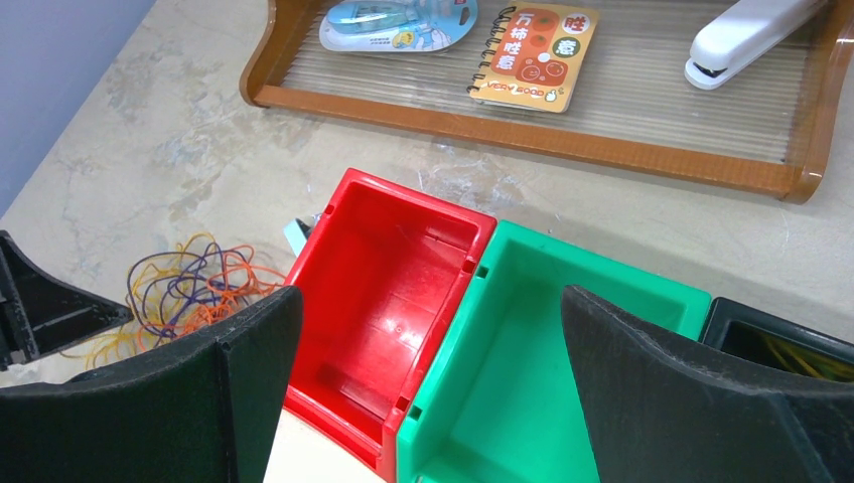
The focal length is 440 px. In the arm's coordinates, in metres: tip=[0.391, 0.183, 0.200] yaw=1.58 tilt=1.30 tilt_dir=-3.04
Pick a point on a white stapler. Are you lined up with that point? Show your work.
White stapler: pixel (757, 22)
Where the gripper would land, going straight down: (512, 363)
Gap right in the picture ≈ 0.184 m
Gap up in the picture ≈ 0.200 m
Picture right, in the arm's axes = (cos(yaw), sin(yaw)) = (cos(1.58), sin(1.58)) = (-0.009, 1.000)
Picture up, in the arm's axes = (-sin(yaw), cos(yaw)) = (-1.000, -0.009)
Move = gap right × picture right + gap up × picture up = 0.184 × (-0.009, 1.000) + 0.200 × (-1.000, -0.009) = (-0.202, 0.182) m
Goal = tip + move = (0.391, 0.183) + (-0.202, 0.182) = (0.189, 0.365) m
Distance to move = √((-0.202)² + 0.182²) = 0.272 m
Lined up (within 0.02 m)? 0.272 ≥ 0.02, so no
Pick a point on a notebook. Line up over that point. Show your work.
Notebook: pixel (538, 44)
Where the gripper would land, going straight down: (512, 363)
Gap right in the picture ≈ 0.045 m
Gap up in the picture ≈ 0.252 m
Picture right, in the arm's axes = (cos(yaw), sin(yaw)) = (cos(1.58), sin(1.58)) = (-0.009, 1.000)
Picture up, in the arm's axes = (-sin(yaw), cos(yaw)) = (-1.000, -0.009)
Move = gap right × picture right + gap up × picture up = 0.045 × (-0.009, 1.000) + 0.252 × (-1.000, -0.009) = (-0.252, 0.043) m
Goal = tip + move = (0.391, 0.183) + (-0.252, 0.043) = (0.139, 0.226) m
Distance to move = √((-0.252)² + 0.043²) = 0.256 m
Lined up already (within 0.02 m)? 0.256 ≥ 0.02, so no
